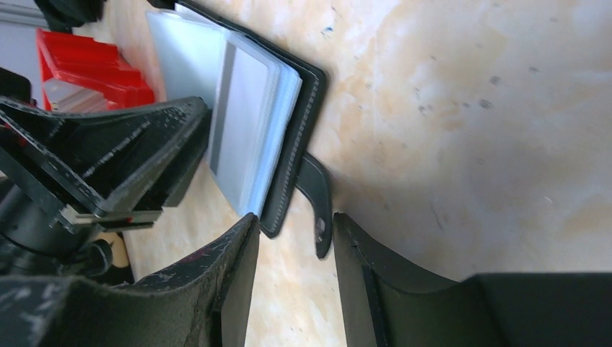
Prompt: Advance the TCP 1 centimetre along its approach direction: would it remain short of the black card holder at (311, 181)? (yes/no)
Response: Yes

